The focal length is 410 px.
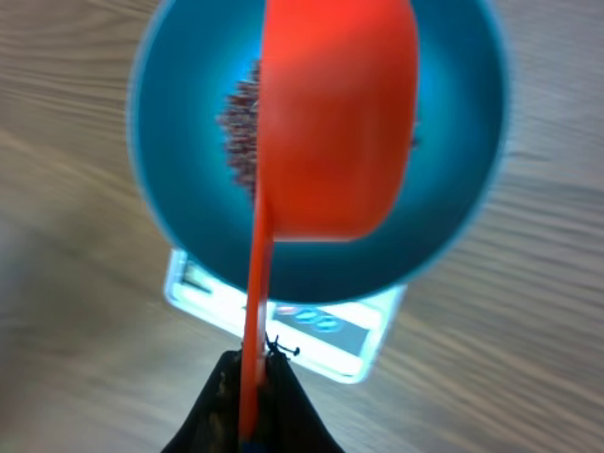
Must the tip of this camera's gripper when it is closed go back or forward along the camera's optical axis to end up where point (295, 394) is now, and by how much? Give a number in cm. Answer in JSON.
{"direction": "back", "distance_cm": 2.3}

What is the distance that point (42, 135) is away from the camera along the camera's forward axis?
327 millimetres

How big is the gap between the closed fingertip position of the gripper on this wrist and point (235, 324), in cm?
20.2

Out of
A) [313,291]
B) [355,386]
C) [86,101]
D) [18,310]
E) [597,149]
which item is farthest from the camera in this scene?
[18,310]

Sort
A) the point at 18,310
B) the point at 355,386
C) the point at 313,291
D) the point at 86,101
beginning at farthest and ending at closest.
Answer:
the point at 18,310, the point at 86,101, the point at 355,386, the point at 313,291

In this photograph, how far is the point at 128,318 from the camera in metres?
0.328

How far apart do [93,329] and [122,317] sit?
0.109ft

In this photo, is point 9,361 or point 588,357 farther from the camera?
point 9,361

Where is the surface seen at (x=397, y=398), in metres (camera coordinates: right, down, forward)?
(0.064, 0.118, 0.288)

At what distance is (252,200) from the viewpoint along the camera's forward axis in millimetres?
249

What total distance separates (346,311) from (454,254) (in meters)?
0.077

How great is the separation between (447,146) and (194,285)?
19.0cm

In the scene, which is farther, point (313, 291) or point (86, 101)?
point (86, 101)

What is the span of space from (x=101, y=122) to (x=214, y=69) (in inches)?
5.45

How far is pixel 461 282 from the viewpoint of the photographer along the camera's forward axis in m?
0.270

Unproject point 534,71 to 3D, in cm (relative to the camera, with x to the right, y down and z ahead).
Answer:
(13.3, -9.0, 24.8)

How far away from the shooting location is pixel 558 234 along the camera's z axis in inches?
10.07

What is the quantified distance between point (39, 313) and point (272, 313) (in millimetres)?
229

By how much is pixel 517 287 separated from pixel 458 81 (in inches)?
5.48

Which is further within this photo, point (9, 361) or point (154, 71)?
point (9, 361)

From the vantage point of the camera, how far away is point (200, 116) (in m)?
0.237

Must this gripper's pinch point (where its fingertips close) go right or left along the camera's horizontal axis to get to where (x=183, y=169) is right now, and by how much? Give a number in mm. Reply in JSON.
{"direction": "left", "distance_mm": 58}

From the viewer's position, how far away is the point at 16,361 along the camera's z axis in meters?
0.361

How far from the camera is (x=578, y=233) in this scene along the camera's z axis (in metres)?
0.253

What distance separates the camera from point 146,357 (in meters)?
0.329

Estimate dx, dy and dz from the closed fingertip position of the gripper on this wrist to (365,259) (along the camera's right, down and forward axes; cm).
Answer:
(4.0, -1.8, 11.1)

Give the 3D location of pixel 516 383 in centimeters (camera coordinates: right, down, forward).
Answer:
(13.5, 9.9, 27.1)
